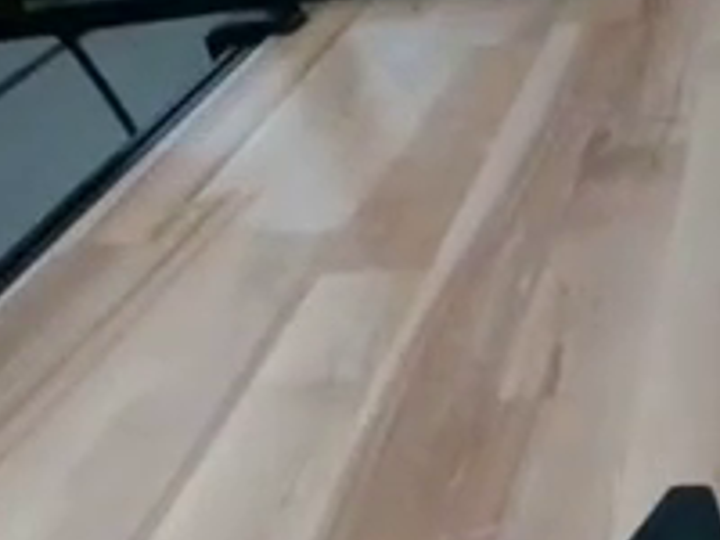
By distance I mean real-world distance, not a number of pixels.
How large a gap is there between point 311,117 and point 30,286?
0.161 m

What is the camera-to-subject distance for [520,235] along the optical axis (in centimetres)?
43.9

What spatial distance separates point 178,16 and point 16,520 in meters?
0.516

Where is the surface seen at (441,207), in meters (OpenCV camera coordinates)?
(0.034, -0.025, 0.478)

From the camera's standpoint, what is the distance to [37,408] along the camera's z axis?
42.3 cm

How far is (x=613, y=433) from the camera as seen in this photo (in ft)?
1.055

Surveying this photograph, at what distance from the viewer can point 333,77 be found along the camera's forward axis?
0.645 metres

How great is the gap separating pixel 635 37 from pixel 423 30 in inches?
5.40

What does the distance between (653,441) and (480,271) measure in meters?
0.124

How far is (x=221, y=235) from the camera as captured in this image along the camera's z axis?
1.666ft

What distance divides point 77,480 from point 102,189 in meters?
0.235

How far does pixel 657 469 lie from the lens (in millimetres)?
303

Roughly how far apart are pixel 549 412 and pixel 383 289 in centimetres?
10.8

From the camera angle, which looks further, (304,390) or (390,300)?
(390,300)

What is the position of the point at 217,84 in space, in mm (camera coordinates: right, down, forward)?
(-73, -101, 685)

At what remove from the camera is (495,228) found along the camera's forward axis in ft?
1.467

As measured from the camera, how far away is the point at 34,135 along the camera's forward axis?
10.596 feet

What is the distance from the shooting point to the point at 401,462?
33.9cm

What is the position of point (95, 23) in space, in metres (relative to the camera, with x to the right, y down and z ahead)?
(-0.170, -0.164, 0.853)
